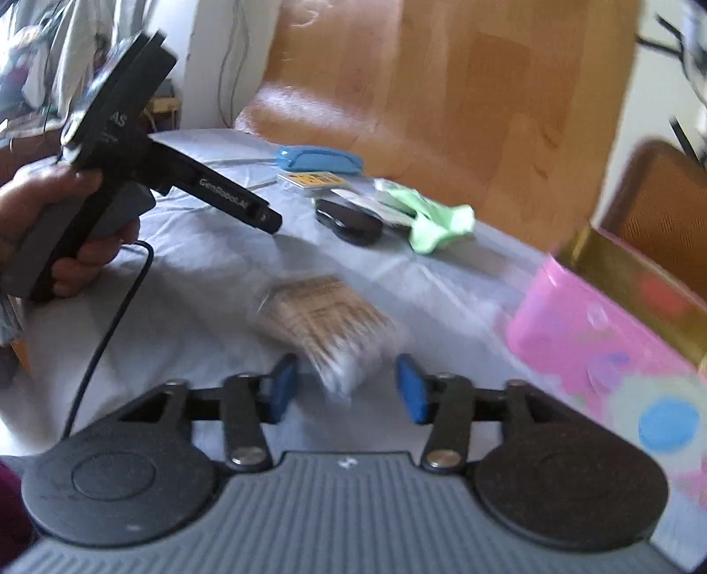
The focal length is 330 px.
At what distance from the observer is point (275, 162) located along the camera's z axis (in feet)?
1.531

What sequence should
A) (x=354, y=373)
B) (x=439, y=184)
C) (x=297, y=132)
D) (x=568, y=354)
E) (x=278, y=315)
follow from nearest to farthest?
1. (x=354, y=373)
2. (x=278, y=315)
3. (x=568, y=354)
4. (x=439, y=184)
5. (x=297, y=132)

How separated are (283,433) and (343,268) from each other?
0.150 metres

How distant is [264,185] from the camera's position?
382 mm

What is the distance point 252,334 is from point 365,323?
0.246ft

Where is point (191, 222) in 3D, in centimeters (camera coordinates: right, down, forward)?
(-14.1, -5.7, 27.6)

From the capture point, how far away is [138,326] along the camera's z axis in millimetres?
165

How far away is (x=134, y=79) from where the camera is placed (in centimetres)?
10.6

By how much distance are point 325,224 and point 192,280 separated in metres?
0.145

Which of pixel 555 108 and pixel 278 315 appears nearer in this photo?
pixel 278 315

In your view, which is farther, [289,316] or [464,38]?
[464,38]

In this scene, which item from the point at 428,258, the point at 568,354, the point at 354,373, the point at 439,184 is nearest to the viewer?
the point at 354,373

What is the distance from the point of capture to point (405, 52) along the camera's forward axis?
0.466 metres

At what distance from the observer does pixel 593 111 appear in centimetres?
33.7

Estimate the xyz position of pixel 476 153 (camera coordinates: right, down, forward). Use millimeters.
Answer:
(215, -214, 481)

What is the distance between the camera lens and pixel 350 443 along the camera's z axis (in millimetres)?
140

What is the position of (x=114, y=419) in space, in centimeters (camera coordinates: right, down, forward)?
(-5.5, 3.3, 6.0)

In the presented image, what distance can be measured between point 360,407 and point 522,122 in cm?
48.8

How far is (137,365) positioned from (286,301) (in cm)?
8.8

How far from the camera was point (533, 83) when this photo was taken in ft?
1.228

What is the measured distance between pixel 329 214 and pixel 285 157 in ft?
0.610

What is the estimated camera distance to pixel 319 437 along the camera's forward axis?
5.49 inches
